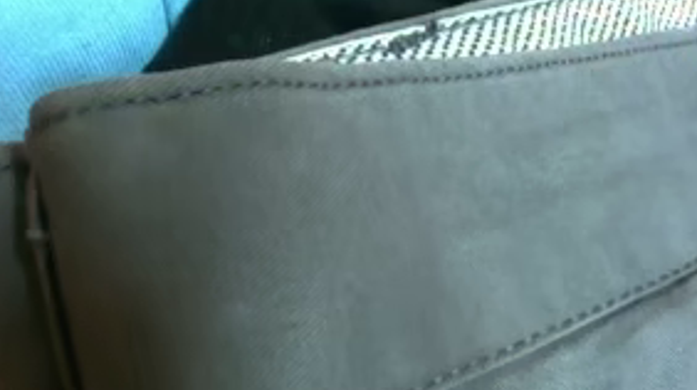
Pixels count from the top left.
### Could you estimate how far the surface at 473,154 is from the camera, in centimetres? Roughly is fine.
10

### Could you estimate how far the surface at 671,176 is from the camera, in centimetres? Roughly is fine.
13

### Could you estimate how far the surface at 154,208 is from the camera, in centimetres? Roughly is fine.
7

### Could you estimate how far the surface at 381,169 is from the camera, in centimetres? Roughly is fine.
9

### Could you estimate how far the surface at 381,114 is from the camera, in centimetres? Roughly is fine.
9

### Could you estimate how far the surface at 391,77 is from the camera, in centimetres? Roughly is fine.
9

